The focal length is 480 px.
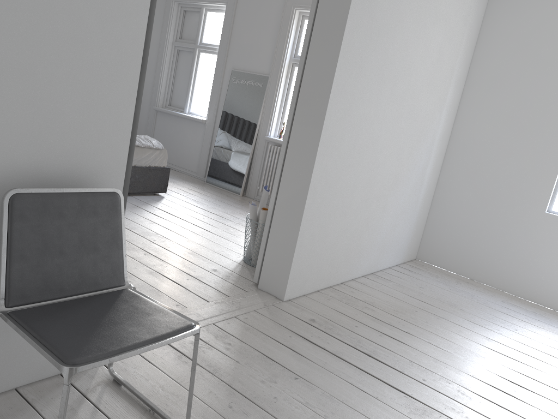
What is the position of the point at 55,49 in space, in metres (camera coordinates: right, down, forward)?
(-0.72, -0.51, 1.56)

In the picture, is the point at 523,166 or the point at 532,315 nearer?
the point at 532,315

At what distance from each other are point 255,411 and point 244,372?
0.27 meters

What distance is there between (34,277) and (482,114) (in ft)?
13.6

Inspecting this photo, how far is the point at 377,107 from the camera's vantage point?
133 inches

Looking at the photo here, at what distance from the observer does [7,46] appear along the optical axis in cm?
145

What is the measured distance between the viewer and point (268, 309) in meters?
2.97

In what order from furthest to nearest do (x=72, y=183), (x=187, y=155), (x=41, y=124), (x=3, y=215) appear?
(x=187, y=155), (x=72, y=183), (x=41, y=124), (x=3, y=215)

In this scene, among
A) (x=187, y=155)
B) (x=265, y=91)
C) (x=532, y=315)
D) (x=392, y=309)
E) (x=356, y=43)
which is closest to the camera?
(x=356, y=43)

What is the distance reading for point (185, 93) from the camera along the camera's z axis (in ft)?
23.5

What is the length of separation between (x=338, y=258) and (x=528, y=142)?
214 centimetres

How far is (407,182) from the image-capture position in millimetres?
4197

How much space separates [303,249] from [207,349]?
1.02 metres

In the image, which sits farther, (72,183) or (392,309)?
(392,309)

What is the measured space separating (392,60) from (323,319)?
1826 millimetres

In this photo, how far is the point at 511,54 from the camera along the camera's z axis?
4353 mm

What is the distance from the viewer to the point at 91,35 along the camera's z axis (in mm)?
1639

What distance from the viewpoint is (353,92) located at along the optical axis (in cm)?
307

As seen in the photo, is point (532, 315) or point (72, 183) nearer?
point (72, 183)

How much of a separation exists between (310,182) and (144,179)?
2.62 meters

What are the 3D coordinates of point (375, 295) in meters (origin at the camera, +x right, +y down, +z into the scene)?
(0.72, 0.66, 3.61)

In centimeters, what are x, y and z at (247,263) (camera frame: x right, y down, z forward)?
(-24, 42, 371)

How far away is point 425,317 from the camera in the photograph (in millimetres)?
3398
